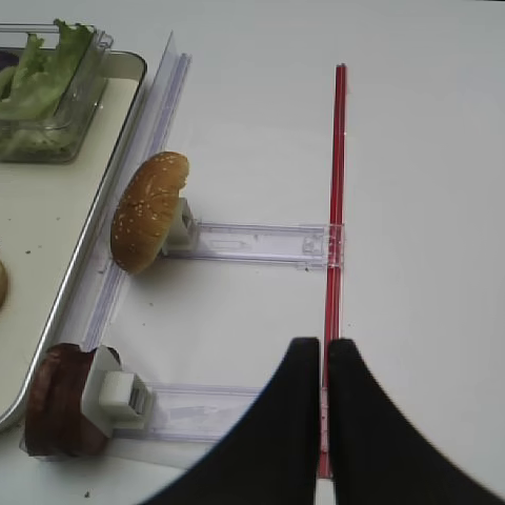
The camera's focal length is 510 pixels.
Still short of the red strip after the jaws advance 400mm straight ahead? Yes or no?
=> no
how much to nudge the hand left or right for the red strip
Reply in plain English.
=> The horizontal offset in the image from the tool tip to the red strip is 7mm to the right.
